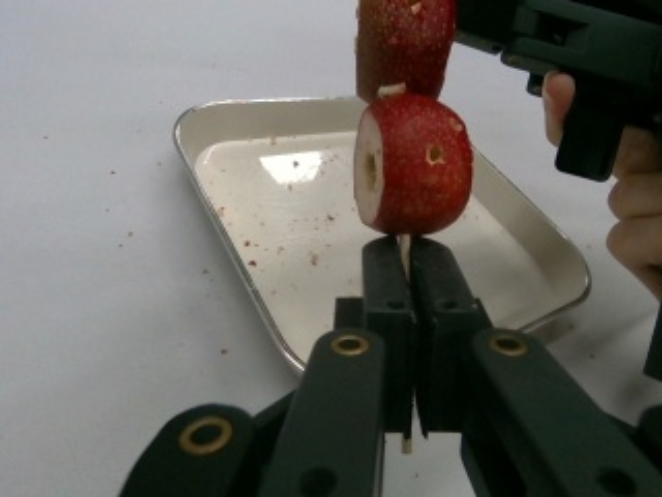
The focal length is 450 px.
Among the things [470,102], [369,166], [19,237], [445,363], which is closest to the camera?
[445,363]

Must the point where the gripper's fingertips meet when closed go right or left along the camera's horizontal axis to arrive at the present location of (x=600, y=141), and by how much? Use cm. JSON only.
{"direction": "right", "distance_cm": 7.1}

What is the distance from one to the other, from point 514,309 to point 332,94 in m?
0.171

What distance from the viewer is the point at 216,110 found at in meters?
0.203

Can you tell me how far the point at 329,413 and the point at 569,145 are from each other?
0.128 metres

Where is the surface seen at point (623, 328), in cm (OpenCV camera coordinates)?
(13.7, 3.7, 20.1)

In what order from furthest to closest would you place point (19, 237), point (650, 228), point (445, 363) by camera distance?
point (19, 237) → point (650, 228) → point (445, 363)

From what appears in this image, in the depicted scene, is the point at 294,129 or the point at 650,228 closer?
the point at 650,228

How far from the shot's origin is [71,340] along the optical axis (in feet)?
0.442

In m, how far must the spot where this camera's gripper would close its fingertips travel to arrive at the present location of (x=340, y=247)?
0.073

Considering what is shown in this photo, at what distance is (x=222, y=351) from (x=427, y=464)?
7.2 centimetres

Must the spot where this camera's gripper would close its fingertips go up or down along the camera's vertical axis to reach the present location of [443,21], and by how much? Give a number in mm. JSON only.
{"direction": "up", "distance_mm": 55}

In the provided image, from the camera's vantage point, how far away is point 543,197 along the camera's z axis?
0.263m

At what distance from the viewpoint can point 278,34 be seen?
12.49 inches

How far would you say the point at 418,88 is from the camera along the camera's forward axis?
9.8 centimetres

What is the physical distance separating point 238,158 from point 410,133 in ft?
0.436

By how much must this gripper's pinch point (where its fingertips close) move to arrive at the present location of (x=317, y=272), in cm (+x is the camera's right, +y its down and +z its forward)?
(-2.1, 0.2, 5.9)

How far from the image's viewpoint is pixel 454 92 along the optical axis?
0.334 meters

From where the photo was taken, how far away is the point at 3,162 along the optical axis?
17.4 centimetres

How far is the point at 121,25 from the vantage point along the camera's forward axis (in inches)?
10.50

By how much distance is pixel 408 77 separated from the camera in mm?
97

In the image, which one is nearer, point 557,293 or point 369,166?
point 369,166

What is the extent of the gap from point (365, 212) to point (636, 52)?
101 millimetres

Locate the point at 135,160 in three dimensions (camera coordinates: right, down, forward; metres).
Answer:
(-0.082, -0.037, 0.193)

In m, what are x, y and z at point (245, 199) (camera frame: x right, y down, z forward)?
(-0.035, -0.020, 0.189)

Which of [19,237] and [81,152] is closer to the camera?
[19,237]

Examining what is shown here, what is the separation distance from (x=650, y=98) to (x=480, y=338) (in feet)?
0.375
